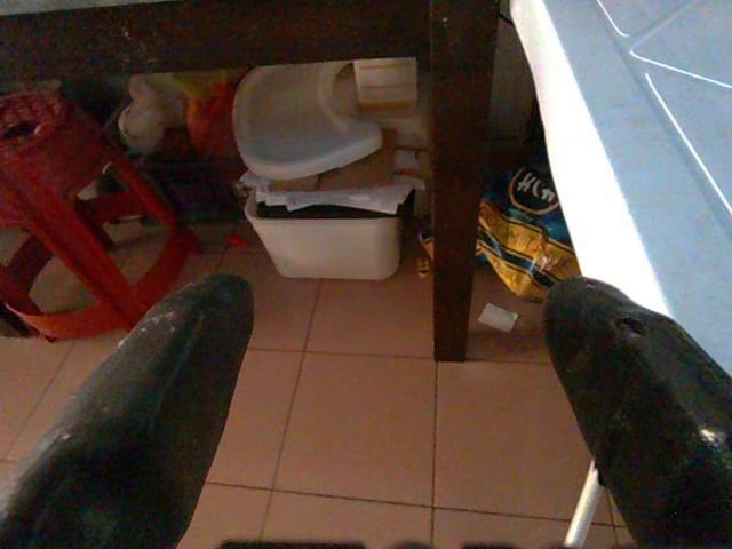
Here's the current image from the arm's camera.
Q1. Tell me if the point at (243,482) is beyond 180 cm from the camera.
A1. no

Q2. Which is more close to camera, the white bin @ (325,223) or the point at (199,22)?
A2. point at (199,22)

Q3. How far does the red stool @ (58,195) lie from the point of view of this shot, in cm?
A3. 76.1

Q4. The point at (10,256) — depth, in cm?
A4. 93.7

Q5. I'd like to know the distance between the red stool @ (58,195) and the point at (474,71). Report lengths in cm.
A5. 69.6

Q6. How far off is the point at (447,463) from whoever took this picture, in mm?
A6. 771

